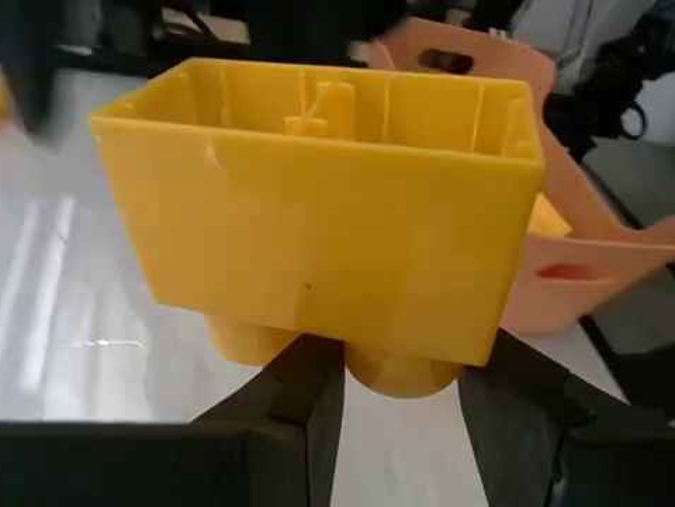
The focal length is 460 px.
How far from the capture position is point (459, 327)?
2.87 inches

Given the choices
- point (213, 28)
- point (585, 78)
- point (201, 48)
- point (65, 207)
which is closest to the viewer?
point (65, 207)

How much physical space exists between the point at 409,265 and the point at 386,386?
32 millimetres

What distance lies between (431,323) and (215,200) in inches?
1.53

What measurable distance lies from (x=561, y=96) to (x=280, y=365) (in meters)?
0.665

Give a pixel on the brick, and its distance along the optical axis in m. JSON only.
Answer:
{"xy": [326, 211], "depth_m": 0.065}

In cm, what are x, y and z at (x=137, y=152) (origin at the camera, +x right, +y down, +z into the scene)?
(-3.0, -1.5, 6.7)

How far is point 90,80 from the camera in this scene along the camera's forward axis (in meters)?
0.434

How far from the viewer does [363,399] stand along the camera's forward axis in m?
0.283

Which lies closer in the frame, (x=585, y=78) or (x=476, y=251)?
(x=476, y=251)

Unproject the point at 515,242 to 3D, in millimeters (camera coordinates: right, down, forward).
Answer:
(24, -1, 62)

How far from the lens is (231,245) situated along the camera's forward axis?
73 mm

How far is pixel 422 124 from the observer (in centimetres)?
8.3

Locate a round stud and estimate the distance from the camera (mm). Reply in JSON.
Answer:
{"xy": [398, 369], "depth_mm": 85}

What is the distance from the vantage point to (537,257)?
0.249m

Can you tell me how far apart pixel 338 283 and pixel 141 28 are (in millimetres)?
460

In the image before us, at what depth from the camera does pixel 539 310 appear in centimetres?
30.4

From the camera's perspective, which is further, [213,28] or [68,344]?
[213,28]

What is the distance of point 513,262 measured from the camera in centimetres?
6.4
